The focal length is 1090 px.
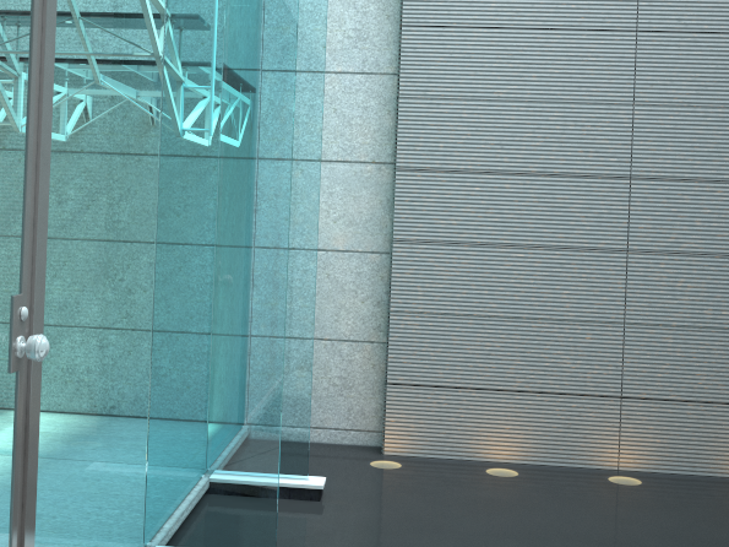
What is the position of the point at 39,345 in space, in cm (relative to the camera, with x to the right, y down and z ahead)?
(-60, 13, 199)

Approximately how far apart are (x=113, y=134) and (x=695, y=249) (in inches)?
115

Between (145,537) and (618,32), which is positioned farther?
(618,32)

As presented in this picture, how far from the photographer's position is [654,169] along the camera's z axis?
466 centimetres

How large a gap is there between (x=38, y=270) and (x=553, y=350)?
304 centimetres

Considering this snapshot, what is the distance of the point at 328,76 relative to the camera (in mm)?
4878

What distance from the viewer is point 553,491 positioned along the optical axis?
4317mm

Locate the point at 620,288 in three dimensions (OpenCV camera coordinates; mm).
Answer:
(1083, 62, 4701)

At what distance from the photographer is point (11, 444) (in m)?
2.00

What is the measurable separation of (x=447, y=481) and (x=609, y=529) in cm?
75

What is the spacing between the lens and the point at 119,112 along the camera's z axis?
2595 mm

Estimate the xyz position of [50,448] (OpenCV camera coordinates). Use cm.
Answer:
(-65, 36, 222)

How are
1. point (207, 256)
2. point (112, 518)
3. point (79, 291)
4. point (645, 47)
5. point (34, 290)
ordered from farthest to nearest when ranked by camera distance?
point (645, 47)
point (207, 256)
point (112, 518)
point (79, 291)
point (34, 290)

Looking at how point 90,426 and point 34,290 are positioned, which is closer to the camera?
point 34,290

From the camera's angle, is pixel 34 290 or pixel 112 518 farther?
pixel 112 518

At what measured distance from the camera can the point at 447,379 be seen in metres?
4.74

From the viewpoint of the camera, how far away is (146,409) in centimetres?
304

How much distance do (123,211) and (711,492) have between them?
283 cm

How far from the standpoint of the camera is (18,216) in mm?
1970

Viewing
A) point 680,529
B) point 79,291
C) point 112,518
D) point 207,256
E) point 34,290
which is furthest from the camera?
point 680,529

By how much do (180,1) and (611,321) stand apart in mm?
2508

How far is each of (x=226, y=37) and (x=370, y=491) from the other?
6.29ft

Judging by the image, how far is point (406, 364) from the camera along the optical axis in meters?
4.75
